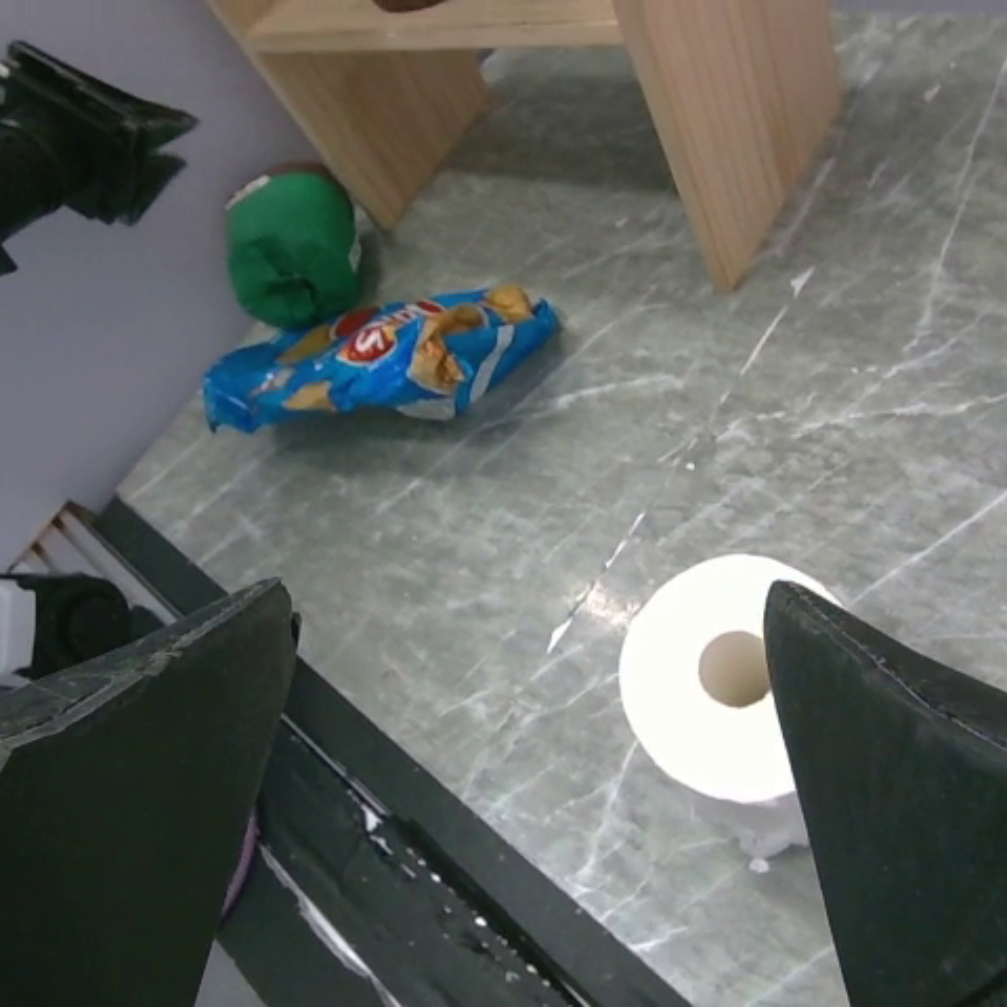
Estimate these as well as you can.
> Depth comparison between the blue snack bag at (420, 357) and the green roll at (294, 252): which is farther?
the green roll
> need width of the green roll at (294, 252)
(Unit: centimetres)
11.1 cm
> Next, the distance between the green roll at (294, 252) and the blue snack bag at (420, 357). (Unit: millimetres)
252 mm
